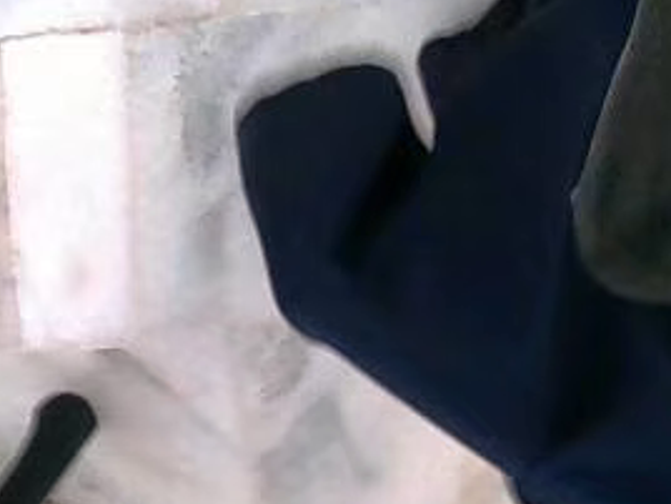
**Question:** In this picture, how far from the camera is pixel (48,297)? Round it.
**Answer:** 0.89 m

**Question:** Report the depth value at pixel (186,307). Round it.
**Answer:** 0.89 m

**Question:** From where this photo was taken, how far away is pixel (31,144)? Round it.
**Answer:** 0.83 m

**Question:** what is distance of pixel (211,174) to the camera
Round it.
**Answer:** 0.84 m

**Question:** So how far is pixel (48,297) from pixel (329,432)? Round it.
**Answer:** 0.29 m

